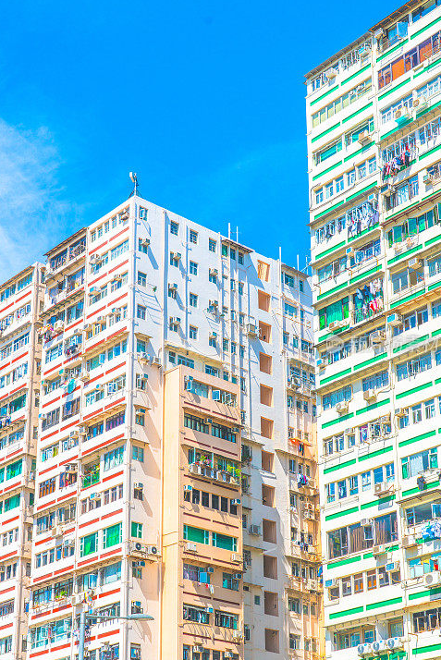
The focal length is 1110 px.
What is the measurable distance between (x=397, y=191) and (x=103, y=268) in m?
23.0

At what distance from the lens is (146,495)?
2659 inches

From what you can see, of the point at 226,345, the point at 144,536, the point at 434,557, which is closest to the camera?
the point at 434,557

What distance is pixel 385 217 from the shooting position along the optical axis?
203ft

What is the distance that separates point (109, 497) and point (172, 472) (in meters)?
4.15

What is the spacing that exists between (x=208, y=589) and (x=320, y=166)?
26487mm

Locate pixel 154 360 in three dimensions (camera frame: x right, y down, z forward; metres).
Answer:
(-4.22, 1.93, 71.44)

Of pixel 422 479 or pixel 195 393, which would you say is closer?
pixel 422 479

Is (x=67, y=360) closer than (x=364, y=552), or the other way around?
(x=364, y=552)

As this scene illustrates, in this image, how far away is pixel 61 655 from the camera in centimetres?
6730

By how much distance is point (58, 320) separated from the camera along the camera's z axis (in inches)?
3108

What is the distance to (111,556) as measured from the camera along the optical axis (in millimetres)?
65493

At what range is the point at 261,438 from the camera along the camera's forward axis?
258ft

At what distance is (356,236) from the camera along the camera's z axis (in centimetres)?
6379

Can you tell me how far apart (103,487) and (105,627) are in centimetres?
863

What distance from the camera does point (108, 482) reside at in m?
68.2

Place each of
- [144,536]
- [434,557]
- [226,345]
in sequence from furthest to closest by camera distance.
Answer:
[226,345] > [144,536] > [434,557]

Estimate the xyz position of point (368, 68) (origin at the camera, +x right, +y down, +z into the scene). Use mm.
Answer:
(8802, -15540, 66222)

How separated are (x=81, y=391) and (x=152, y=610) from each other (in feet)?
52.7

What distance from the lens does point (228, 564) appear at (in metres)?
67.6

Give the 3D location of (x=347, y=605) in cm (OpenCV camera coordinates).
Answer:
(655, 1423, 5723)

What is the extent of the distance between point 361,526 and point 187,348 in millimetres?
21388
